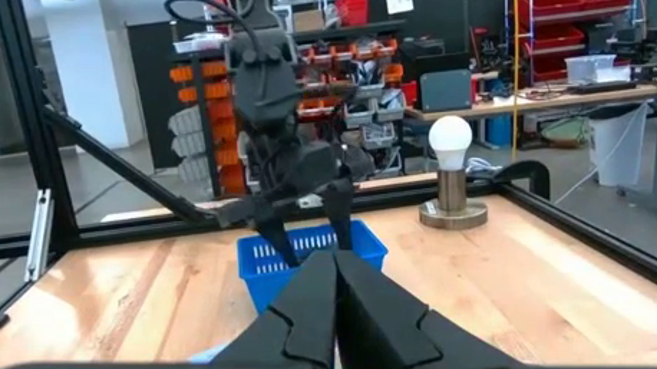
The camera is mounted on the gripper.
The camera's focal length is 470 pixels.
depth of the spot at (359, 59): 224 centimetres
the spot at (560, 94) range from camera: 249 centimetres
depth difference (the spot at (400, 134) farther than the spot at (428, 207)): 168 centimetres
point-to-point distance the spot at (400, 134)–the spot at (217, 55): 103 centimetres
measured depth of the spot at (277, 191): 46 centimetres
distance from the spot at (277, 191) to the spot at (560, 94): 242 centimetres
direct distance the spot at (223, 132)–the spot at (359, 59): 84 centimetres
